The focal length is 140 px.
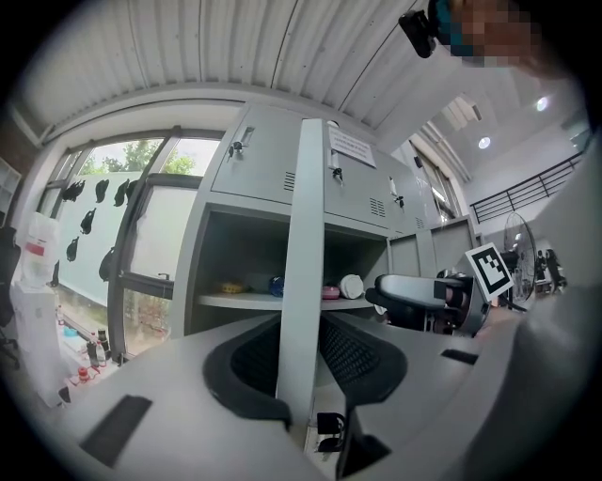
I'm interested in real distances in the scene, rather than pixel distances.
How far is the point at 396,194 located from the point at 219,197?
2.111ft

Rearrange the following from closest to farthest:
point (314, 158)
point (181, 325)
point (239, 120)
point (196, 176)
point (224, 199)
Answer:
1. point (314, 158)
2. point (181, 325)
3. point (224, 199)
4. point (239, 120)
5. point (196, 176)

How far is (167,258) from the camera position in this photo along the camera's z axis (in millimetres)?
816

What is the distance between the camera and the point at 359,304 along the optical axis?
391 mm

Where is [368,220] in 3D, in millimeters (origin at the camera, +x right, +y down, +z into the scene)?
(220, -65, 425)

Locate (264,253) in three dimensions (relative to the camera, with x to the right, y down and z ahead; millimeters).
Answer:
(-145, 54, 589)

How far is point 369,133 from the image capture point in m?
1.259

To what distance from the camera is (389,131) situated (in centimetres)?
112.1

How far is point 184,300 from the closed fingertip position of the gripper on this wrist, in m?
0.272

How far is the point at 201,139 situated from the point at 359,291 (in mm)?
1884

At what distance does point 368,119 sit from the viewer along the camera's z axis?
1.228 metres

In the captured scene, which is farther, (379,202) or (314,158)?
(379,202)

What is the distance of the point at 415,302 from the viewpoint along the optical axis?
11.5 centimetres

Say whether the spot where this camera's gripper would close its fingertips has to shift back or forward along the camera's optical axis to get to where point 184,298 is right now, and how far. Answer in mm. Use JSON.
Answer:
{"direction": "forward", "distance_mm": 118}

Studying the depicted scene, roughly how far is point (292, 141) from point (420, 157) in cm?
464.4

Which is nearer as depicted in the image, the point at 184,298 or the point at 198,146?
the point at 184,298

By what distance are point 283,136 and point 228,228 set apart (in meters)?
0.356

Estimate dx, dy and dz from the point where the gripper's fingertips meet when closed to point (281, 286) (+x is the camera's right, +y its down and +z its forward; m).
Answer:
(-0.064, 0.093, 0.330)

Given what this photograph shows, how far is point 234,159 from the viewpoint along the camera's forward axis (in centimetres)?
33.7

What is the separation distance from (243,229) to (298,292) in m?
0.399

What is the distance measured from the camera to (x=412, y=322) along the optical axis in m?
0.157

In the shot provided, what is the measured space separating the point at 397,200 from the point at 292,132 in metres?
0.477

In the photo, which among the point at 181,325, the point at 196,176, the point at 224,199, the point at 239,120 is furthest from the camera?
the point at 196,176

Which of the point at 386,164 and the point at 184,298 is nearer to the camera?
the point at 184,298

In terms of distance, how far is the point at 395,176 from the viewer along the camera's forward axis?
0.562m

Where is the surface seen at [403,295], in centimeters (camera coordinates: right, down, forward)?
(10.6, 5.6, 12.1)

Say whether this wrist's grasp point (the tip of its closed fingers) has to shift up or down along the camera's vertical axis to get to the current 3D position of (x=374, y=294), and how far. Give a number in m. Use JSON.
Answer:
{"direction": "down", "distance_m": 0.037}
